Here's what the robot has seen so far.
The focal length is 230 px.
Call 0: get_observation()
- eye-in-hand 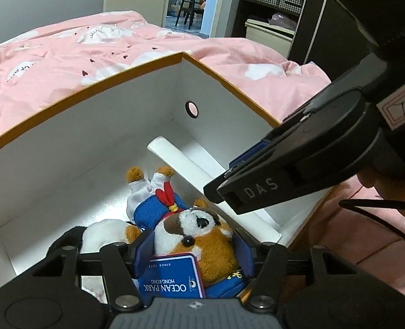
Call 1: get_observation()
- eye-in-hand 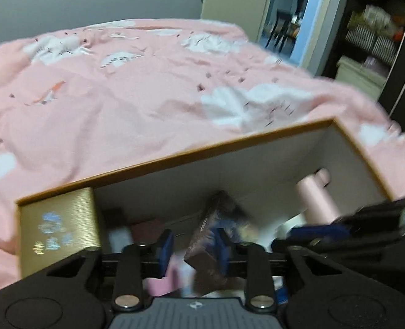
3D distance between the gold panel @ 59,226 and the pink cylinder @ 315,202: 22 cm
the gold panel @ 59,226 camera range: 12 cm
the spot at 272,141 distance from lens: 19 cm
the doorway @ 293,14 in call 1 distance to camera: 340 cm
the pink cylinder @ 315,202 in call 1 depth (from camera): 21 cm
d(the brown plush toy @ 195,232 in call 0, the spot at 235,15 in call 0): 221 cm
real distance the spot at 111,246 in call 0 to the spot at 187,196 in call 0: 13 cm
